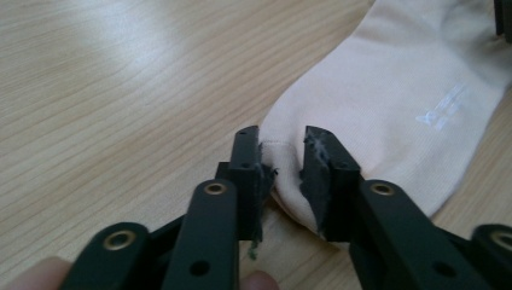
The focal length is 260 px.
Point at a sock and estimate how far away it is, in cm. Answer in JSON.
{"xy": [402, 92], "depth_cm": 12.4}
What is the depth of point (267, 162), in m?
0.095
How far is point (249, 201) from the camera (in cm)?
7.6
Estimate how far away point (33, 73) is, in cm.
14.4
